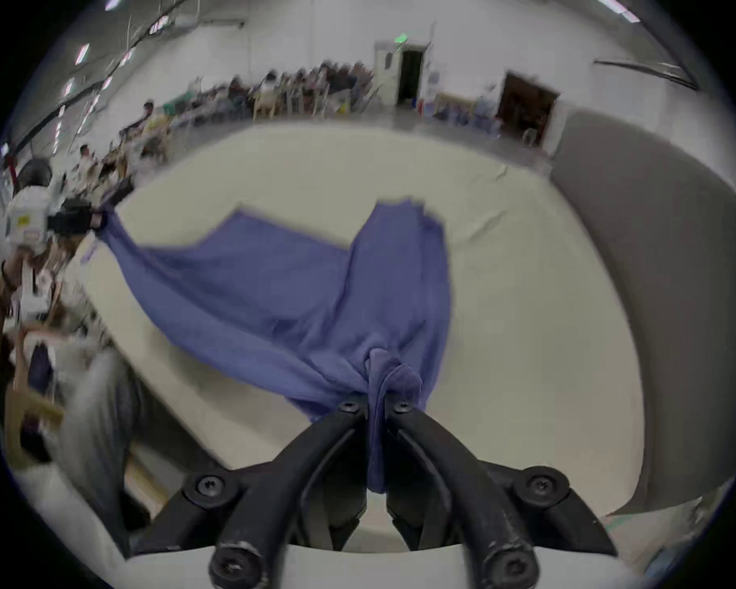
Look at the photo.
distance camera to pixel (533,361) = 0.28 meters
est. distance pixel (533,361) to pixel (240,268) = 0.51 meters
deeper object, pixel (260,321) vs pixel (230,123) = pixel (230,123)
